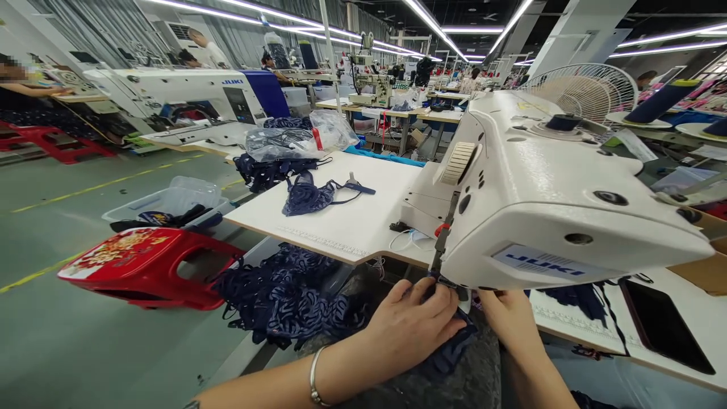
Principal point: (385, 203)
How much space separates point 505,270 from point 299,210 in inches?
20.82

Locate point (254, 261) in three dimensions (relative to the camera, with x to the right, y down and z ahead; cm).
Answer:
(-62.3, 36.6, 85.3)

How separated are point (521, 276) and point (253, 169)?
2.910ft

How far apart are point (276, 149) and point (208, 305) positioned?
116.6 cm

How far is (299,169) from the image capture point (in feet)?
2.29

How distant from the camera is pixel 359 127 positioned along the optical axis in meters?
3.62

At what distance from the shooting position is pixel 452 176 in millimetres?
213

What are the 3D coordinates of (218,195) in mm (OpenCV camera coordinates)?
(-1205, -67, 1295)

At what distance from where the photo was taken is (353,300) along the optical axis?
49.6cm

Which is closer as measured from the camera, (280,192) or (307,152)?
(280,192)

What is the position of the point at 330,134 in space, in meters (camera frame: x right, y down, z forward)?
(-0.249, -0.418, 0.820)

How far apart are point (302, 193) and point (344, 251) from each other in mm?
281

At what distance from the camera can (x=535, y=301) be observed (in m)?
0.37

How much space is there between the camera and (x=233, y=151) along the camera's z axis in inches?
34.67

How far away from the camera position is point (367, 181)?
673mm

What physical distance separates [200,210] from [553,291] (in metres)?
1.86

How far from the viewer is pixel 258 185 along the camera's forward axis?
73.0 cm

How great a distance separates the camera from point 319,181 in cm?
67.6

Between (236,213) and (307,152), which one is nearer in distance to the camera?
(236,213)

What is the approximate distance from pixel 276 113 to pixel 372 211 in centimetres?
100.2
